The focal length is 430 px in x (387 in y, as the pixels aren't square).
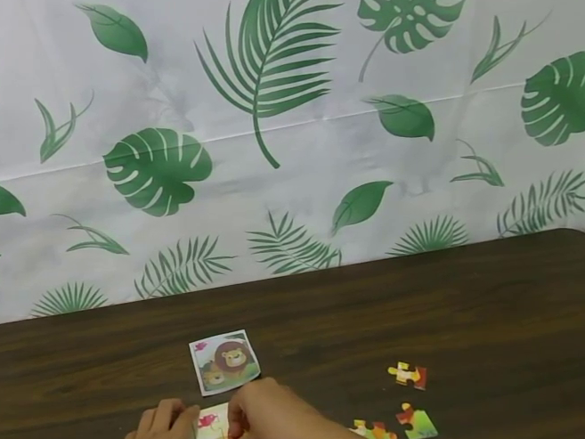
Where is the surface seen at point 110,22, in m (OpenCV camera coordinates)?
(-0.210, -0.255, 0.452)

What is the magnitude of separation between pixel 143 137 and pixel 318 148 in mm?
250

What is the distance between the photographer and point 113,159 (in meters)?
0.545

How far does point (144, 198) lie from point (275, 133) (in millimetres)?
213

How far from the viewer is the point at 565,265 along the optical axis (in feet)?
2.384

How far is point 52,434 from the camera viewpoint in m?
0.470

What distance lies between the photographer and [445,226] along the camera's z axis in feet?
2.471

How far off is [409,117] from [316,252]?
0.265 meters

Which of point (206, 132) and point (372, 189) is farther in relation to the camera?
point (372, 189)

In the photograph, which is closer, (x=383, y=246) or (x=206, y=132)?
(x=206, y=132)

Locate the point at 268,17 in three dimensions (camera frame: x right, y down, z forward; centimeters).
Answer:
(-2.9, -27.4, 50.5)

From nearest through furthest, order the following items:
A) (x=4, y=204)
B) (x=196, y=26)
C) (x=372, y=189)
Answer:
(x=196, y=26), (x=4, y=204), (x=372, y=189)

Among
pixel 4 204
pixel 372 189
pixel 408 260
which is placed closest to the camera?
pixel 4 204

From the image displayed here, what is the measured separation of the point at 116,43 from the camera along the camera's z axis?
1.531 feet

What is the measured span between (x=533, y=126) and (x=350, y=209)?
0.299 m

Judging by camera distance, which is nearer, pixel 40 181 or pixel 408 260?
pixel 40 181

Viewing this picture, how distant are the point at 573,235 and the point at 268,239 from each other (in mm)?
504

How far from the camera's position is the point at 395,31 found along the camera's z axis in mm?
561

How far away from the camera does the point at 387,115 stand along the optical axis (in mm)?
625

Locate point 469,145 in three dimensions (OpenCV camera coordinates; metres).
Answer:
(0.259, -0.125, 0.689)

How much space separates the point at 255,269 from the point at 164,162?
0.246 meters

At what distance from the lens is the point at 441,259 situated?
2.472ft

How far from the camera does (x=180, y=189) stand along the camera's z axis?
596 mm
